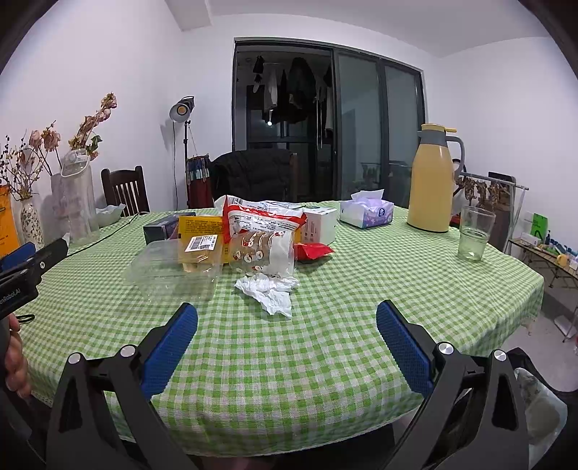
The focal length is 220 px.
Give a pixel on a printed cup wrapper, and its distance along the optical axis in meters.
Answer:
(264, 253), 0.303 meters

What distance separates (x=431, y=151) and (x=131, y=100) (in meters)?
1.767

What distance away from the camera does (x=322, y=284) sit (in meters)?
0.314

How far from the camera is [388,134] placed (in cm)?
221.5

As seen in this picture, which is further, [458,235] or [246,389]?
[458,235]

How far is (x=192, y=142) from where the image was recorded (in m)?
1.774

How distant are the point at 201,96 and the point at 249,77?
1664 millimetres

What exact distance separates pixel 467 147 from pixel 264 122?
3171 mm

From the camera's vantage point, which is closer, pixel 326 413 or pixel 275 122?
pixel 326 413

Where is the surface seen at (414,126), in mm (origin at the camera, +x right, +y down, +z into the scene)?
(1601, -1430, 2217)

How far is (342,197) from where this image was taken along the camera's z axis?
7.933 feet

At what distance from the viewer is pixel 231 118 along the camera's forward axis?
6.212ft

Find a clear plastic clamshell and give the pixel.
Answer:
(170, 268)

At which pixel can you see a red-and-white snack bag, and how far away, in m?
[264, 221], 0.345 m

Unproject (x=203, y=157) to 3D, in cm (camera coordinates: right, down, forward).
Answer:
(-72.0, -70.7, 172.5)

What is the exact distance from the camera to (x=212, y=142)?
1872 millimetres

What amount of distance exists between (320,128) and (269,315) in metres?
3.541

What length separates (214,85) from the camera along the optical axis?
1697mm

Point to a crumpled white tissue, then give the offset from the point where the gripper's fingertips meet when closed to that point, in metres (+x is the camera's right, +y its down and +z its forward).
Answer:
[269,291], offset (-0.024, 0.028, 0.146)

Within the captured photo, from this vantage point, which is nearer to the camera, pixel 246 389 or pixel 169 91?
pixel 246 389

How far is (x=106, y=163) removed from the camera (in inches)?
36.11
